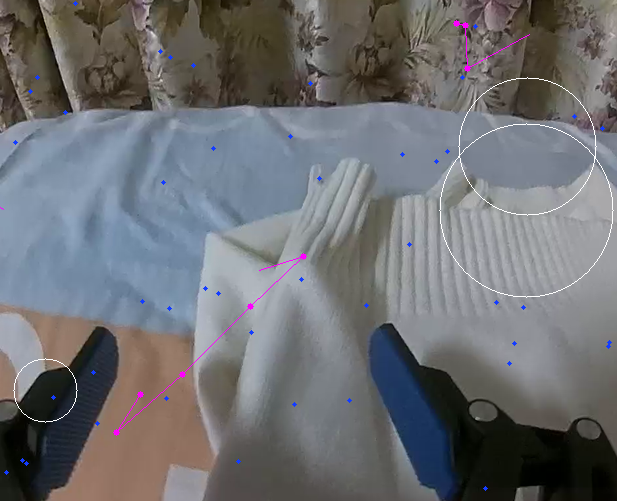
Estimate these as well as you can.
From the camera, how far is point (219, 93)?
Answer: Around 20.9 inches.
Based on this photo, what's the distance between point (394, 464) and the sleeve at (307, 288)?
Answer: Around 3.0 inches.
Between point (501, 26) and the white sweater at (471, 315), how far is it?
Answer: Around 15.2 inches.
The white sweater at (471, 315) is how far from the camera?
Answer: Around 7.4 inches.
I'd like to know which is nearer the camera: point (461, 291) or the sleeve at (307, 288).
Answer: The sleeve at (307, 288).
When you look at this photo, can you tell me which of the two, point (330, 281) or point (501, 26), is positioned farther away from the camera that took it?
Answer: Point (501, 26).
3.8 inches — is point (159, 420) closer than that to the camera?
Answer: No.
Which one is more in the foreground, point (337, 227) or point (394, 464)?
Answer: Point (394, 464).
